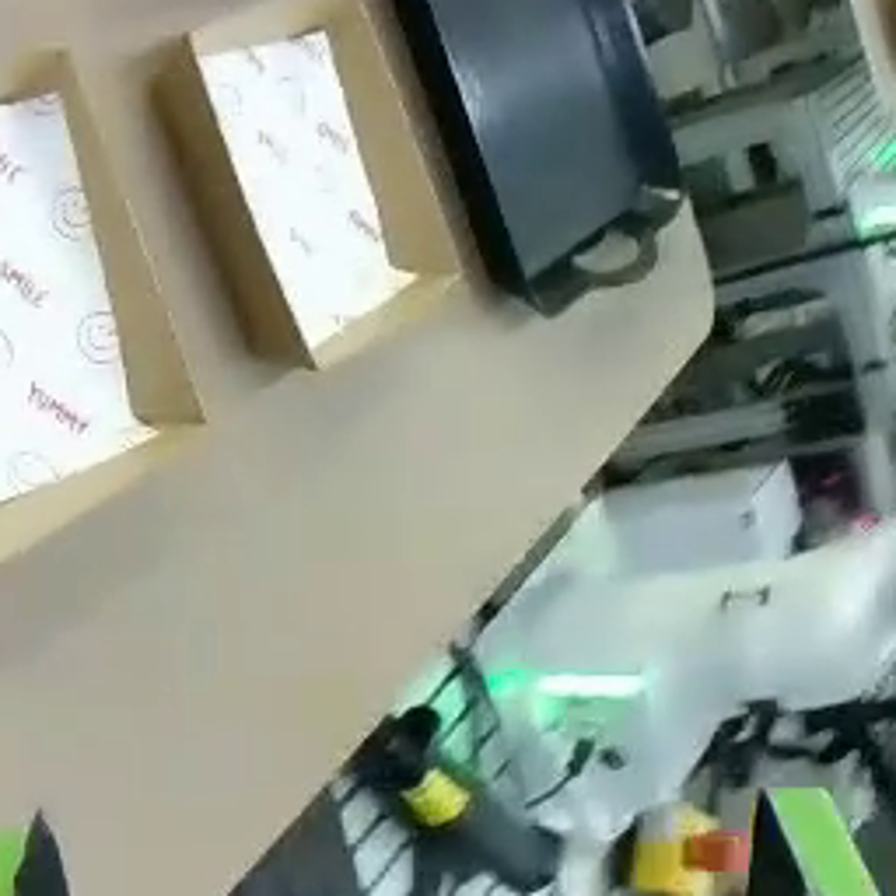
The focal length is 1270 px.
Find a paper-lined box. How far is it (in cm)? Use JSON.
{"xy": [295, 131], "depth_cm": 57.1}
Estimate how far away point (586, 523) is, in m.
1.033
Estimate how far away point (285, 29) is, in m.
0.562
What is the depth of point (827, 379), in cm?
242.8
